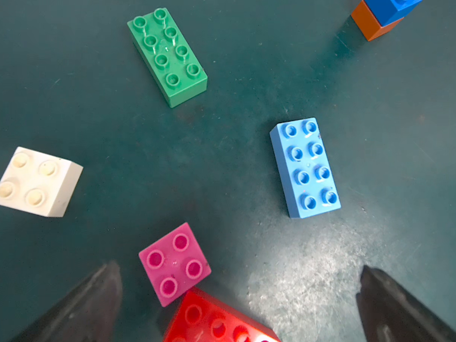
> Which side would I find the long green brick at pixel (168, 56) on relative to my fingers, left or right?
left
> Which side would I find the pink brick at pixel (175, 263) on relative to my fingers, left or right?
left
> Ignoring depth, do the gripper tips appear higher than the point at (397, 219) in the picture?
no
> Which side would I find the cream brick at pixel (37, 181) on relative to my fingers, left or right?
left
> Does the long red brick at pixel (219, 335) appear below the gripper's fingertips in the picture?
yes
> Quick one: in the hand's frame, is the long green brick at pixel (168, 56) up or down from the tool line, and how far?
up by 5.8 cm
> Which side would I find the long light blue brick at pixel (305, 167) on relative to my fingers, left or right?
right
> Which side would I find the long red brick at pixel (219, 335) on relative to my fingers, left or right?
left
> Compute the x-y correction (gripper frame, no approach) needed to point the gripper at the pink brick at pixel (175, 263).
left by 3.8 cm, down by 3.6 cm
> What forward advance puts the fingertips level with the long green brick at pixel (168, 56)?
12.0 cm
